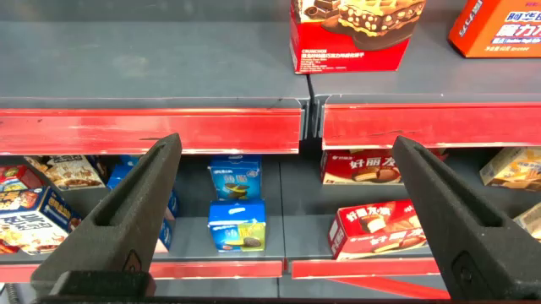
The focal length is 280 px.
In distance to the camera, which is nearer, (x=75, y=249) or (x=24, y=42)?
(x=75, y=249)

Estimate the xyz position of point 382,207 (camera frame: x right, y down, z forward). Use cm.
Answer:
(20.6, 10.3, 50.4)

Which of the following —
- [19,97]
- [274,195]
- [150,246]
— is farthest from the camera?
[274,195]

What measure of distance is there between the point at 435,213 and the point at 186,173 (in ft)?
2.06

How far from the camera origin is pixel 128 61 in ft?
0.89

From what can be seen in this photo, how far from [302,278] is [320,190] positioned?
19.6 cm

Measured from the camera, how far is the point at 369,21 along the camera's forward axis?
0.710 ft

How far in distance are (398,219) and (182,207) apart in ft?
1.45

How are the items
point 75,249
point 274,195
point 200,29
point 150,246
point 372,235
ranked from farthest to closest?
1. point 274,195
2. point 372,235
3. point 200,29
4. point 150,246
5. point 75,249

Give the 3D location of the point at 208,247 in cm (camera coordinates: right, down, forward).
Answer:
(-12.4, 19.7, 56.1)

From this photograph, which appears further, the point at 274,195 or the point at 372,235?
the point at 274,195

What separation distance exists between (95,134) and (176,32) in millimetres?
143

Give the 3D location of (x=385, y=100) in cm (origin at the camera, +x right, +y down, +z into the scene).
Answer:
(9.8, -4.3, 23.5)

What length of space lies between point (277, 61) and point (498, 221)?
0.23m

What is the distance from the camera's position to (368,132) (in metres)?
0.24

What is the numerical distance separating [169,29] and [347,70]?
0.20m

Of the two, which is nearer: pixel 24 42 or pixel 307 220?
pixel 24 42

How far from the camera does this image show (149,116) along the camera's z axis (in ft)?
0.76

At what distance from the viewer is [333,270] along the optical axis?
0.57m

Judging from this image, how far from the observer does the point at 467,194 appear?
87mm

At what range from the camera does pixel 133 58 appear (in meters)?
0.27

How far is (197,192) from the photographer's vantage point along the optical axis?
2.085ft

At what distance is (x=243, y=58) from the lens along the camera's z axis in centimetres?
27.3
